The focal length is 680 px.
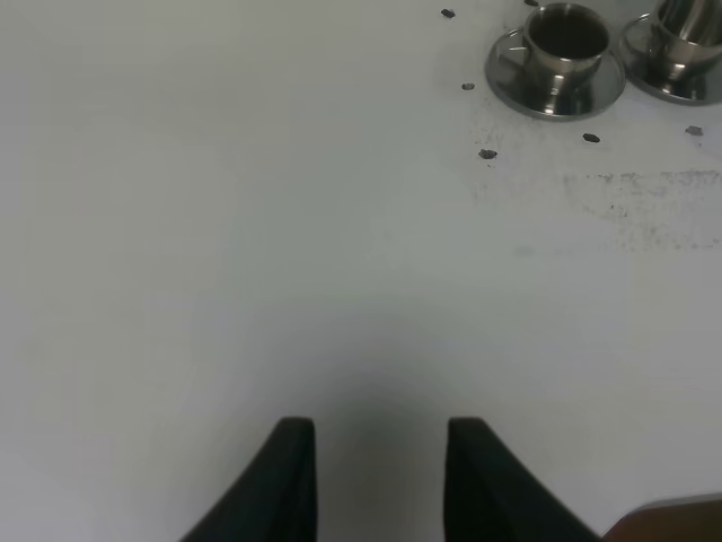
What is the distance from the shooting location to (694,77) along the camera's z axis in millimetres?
481

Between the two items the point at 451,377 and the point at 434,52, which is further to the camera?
the point at 434,52

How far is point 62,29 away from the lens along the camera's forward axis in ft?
1.664

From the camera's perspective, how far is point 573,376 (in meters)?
0.361

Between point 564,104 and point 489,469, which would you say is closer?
point 489,469

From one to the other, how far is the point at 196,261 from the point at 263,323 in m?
0.058

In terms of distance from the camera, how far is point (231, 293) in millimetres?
383

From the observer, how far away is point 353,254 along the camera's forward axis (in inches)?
15.79

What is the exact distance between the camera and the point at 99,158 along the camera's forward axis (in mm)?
435

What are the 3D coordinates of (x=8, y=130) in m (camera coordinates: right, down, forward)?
(-0.232, -0.093, 0.446)

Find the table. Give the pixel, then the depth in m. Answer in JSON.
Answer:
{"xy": [227, 226], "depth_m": 0.409}

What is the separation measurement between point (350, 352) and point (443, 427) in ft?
0.205

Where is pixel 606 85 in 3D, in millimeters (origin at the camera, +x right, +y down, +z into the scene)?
(165, -131, 477)

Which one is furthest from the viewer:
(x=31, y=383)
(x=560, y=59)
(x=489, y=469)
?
(x=560, y=59)

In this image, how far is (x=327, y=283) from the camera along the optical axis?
389mm

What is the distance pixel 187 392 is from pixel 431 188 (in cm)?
19.4

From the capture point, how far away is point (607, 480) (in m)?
0.331
